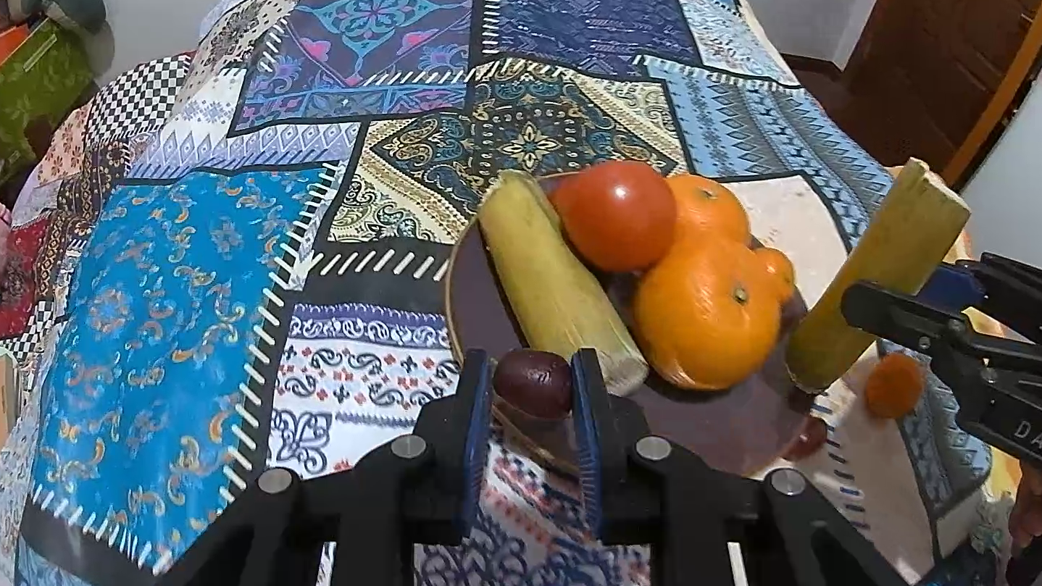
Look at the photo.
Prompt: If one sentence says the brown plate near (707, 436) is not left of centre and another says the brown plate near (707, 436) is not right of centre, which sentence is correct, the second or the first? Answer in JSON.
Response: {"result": "the first"}

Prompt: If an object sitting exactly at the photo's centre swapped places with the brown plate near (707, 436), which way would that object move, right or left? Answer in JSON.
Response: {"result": "right"}

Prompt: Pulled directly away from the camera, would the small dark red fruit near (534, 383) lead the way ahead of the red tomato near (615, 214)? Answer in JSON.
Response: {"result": "no"}

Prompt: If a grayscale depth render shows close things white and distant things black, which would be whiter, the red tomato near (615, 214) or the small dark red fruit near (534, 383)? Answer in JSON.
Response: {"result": "the small dark red fruit"}

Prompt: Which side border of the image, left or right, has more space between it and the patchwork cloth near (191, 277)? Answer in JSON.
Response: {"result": "right"}

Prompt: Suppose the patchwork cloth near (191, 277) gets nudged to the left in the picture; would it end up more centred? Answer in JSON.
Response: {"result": "no"}

